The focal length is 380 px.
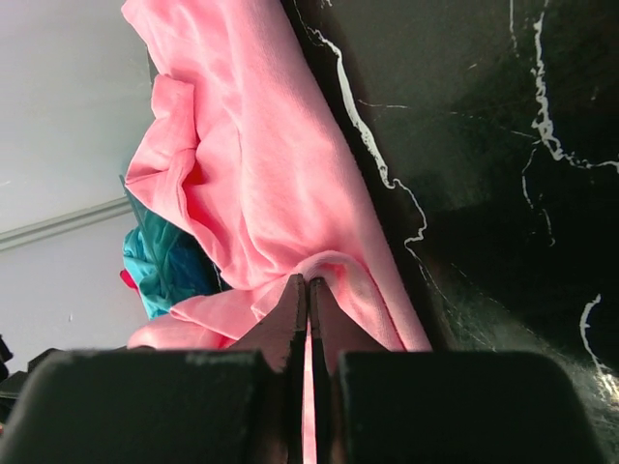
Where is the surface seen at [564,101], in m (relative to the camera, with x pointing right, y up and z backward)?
(0.049, 0.026, -0.073)

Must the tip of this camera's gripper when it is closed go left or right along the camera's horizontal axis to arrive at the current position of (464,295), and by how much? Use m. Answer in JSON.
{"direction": "right", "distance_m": 0.049}

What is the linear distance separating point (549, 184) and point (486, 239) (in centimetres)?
2.4

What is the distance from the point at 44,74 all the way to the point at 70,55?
3.9 centimetres

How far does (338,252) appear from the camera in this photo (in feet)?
0.476

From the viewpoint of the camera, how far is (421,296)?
137 mm

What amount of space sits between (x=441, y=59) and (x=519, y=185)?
37 millimetres

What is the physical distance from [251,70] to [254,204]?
0.185 feet

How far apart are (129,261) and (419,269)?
25.58 inches

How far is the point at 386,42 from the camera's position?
0.354ft

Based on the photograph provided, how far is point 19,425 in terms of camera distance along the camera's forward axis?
3.1cm

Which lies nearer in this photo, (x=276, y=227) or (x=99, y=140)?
(x=276, y=227)

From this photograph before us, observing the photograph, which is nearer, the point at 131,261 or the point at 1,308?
the point at 131,261

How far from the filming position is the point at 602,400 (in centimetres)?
8.8

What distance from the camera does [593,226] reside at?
7.6 centimetres

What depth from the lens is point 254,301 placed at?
7.74 inches

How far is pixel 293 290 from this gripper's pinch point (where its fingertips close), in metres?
0.023

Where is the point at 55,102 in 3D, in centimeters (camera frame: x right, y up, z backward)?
(-32.4, 16.8, -47.1)

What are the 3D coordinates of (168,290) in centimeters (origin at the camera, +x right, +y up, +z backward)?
(-24.1, -9.1, -63.1)

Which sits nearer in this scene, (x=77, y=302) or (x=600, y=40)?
(x=600, y=40)

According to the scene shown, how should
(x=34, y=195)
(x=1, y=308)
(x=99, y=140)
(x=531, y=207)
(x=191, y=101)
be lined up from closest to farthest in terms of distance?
(x=531, y=207), (x=191, y=101), (x=99, y=140), (x=34, y=195), (x=1, y=308)

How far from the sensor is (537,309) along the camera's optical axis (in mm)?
95

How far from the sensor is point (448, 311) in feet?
0.416

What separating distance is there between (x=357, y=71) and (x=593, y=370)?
10.6 cm

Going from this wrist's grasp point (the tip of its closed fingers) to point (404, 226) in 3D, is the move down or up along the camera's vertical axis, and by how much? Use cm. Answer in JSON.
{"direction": "up", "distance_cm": 2.3}

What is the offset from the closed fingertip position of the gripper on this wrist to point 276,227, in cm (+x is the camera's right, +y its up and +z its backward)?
(-1.5, 2.3, -2.1)

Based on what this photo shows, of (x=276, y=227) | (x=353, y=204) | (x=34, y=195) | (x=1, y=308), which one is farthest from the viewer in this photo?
(x=1, y=308)
